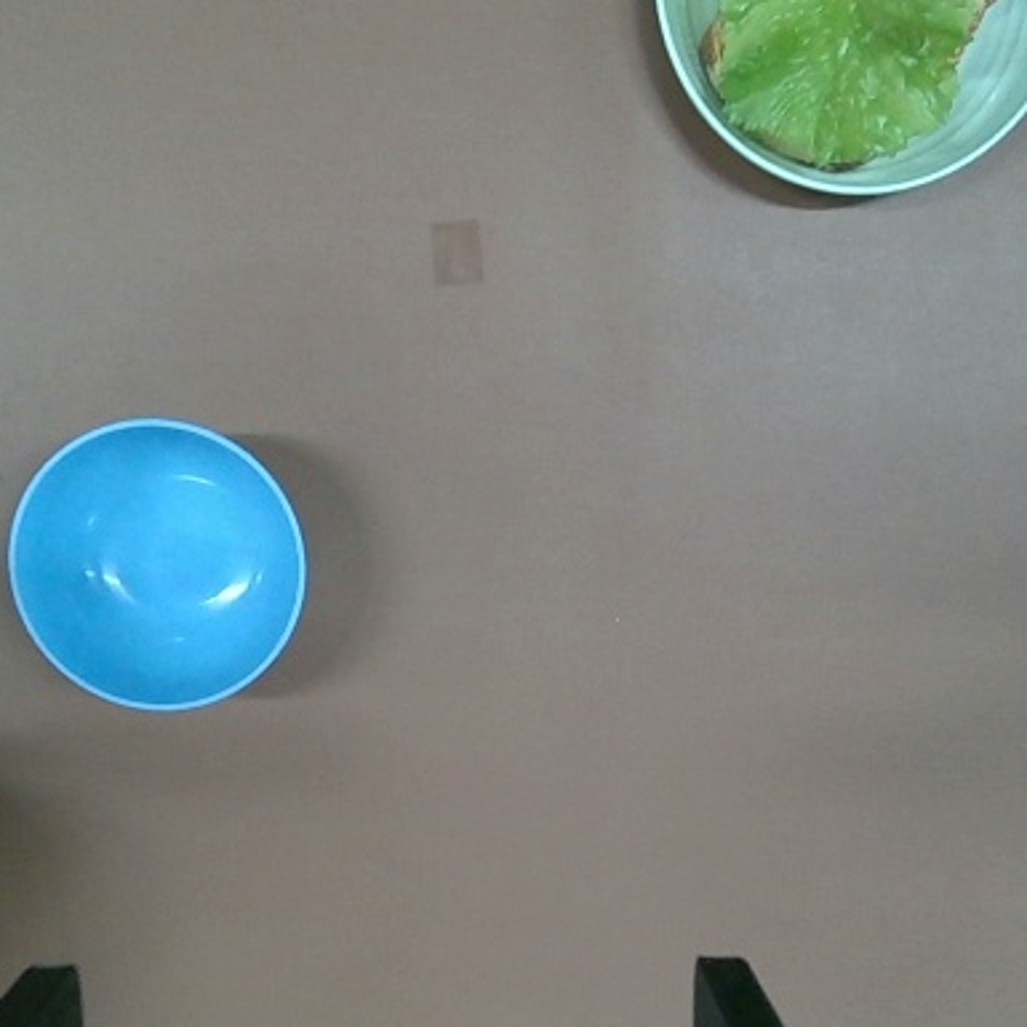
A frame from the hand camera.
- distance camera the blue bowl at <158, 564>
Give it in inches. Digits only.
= 20.4
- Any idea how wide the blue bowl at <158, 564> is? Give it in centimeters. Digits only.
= 13.6
